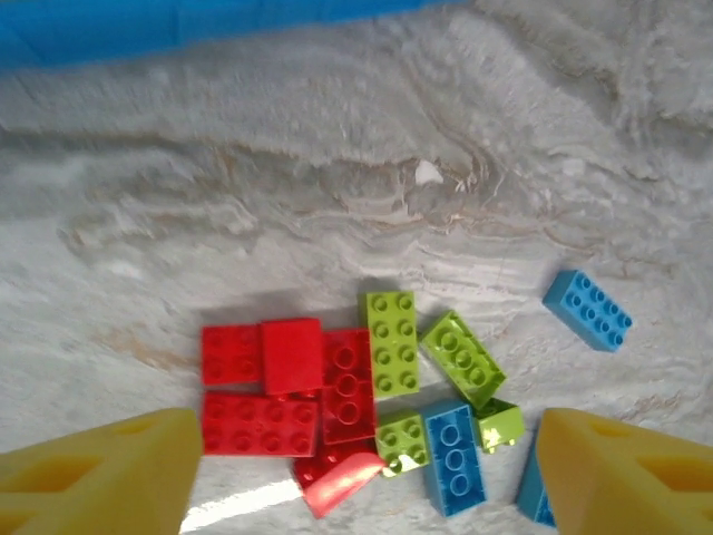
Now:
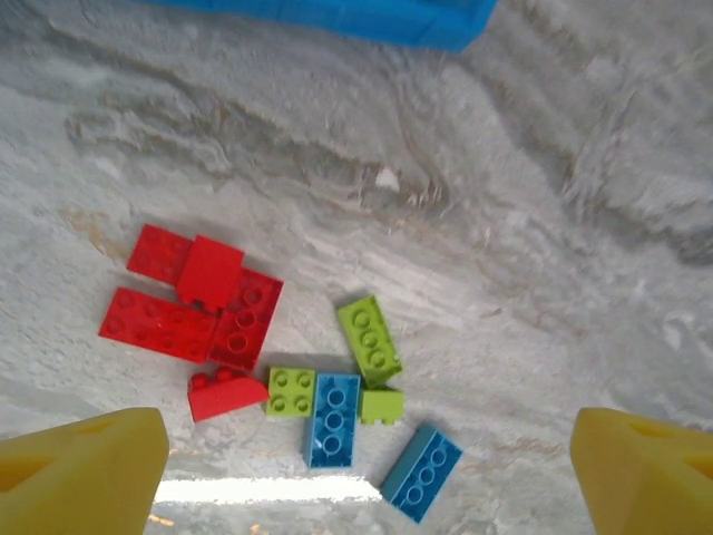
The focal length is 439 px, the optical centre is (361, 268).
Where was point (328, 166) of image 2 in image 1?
[360, 181]
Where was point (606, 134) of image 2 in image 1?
[642, 35]
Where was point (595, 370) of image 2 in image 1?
[694, 303]
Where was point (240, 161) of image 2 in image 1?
[264, 210]
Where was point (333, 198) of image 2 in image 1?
[377, 216]
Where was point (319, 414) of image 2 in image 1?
[437, 457]
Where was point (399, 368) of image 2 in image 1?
[501, 377]
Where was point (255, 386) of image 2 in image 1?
[371, 457]
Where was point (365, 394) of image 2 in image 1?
[481, 423]
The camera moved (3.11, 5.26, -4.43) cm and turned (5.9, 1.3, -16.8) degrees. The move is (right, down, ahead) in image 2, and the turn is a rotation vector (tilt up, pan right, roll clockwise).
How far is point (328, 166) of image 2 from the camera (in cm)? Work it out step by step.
In image 1: (360, 181)
Lens distortion: small
With the camera's turn undone = (360, 181) rotated by (-5.9, -1.3, 16.8) degrees = (369, 229)
Parallax in y = 229 − 166 = 63 px
Pixels from centre = 229 − 268 = -39 px
Depth = (focal length × move down − pixels from centre × move ahead) / parallax = (439 × 5.26 − (-39) × (-4.43)) / 63 = (2309.14 − 172.77) / 63 = 2136.37 / 63 = 33.9 cm
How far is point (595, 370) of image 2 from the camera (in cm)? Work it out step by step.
In image 1: (694, 303)
Lens distortion: small
With the camera's turn undone = (694, 303) rotated by (-5.9, -1.3, 16.8) degrees = (656, 442)
Parallax in y = 442 − 370 = 72 px
Pixels from centre = 442 − 268 = 174 px
Depth = (focal length × move down − pixels from centre × move ahead) / parallax = (439 × 5.26 − 174 × (-4.43)) / 72 = (2309.14 − (-770.82)) / 72 = 3079.96 / 72 = 42.8 cm
